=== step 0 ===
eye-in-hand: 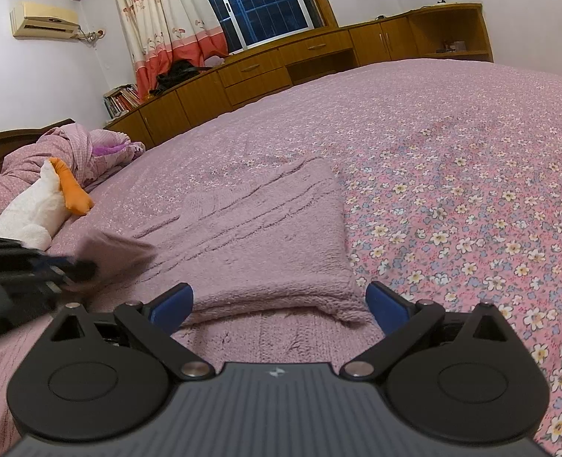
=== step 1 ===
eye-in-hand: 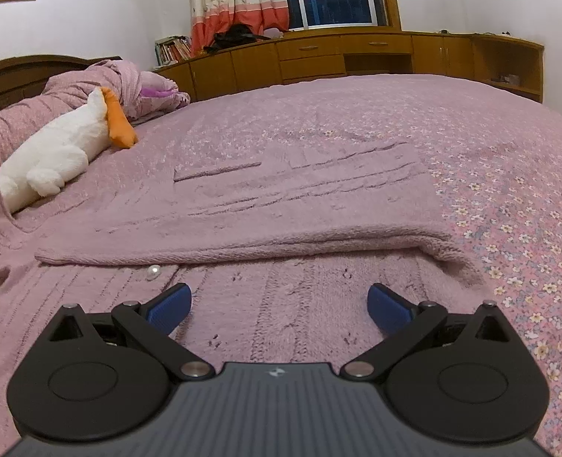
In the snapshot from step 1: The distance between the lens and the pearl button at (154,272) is 19.1 cm.
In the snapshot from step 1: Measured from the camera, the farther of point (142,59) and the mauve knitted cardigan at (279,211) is point (142,59).
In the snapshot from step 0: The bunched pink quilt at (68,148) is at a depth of 91.5 cm.
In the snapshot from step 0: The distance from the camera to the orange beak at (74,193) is 68.9 cm.
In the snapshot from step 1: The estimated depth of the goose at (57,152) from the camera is 52.8 cm.
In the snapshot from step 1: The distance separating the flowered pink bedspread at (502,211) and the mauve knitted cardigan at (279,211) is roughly 19.3 cm.
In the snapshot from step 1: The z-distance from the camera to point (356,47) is 179.7 cm.
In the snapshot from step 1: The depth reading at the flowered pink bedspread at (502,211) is 17.7 cm.
